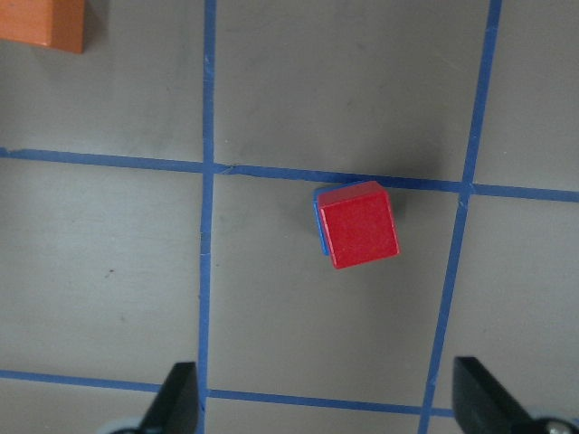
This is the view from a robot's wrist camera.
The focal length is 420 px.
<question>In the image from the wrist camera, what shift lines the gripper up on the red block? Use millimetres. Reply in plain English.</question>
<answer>That's 34 millimetres right and 42 millimetres up.</answer>
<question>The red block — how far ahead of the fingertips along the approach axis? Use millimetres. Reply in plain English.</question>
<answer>Around 144 millimetres forward.</answer>
